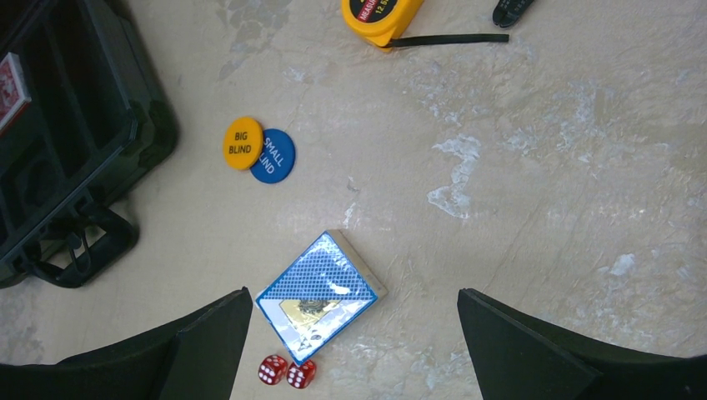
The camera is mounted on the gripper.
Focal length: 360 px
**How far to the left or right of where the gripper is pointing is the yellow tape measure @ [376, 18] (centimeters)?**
right by 1.7 centimeters

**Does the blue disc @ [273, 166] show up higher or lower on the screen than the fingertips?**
higher

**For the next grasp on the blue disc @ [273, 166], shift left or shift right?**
left

